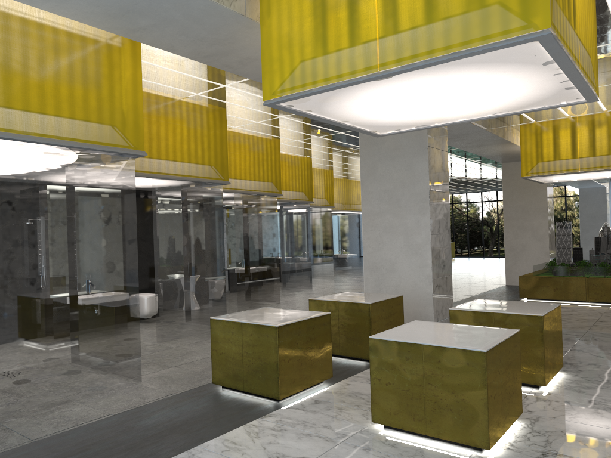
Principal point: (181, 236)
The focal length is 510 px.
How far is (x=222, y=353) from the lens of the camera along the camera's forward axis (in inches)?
313

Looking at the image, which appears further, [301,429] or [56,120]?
[56,120]

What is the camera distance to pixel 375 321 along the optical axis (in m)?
9.46

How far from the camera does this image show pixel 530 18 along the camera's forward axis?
4544 millimetres

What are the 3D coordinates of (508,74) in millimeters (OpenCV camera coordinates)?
(3627, -1804, 5651)

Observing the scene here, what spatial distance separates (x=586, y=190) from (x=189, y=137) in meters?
39.3

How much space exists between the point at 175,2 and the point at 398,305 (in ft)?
24.0

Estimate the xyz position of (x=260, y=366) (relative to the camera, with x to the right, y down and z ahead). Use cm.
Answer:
(114, 190, 744)

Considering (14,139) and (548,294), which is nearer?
(14,139)

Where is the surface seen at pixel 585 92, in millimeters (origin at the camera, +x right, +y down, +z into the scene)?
(5084, -1819, 6402)

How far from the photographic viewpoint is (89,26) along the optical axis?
7971 millimetres

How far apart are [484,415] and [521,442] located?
2.87 feet

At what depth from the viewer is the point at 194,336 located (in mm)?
12576

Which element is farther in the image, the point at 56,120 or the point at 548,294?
the point at 548,294

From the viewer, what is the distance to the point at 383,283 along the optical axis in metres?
12.3

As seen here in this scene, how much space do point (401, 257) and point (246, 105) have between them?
545 centimetres

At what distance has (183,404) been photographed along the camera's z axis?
7466 mm

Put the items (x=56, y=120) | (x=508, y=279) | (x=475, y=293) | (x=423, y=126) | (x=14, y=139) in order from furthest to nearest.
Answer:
(x=508, y=279) → (x=475, y=293) → (x=423, y=126) → (x=56, y=120) → (x=14, y=139)

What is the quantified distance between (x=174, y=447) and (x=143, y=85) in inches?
319

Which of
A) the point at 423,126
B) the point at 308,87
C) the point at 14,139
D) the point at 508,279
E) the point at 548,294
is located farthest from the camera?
the point at 508,279

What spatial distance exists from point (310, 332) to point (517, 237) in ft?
62.4

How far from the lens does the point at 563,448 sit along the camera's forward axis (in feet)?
18.3

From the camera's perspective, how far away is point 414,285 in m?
11.8
